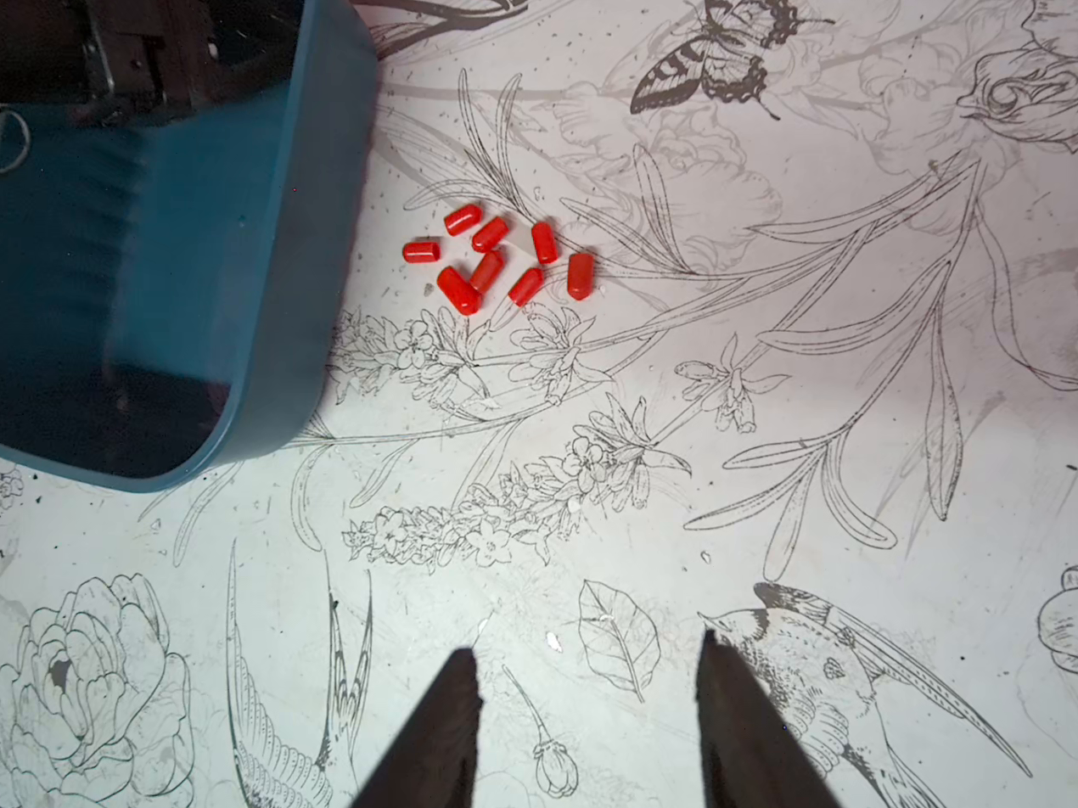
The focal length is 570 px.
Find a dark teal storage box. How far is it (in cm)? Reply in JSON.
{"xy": [160, 247], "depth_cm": 32.3}
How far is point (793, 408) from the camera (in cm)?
24.0
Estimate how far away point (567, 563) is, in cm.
25.5
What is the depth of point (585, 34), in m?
0.28
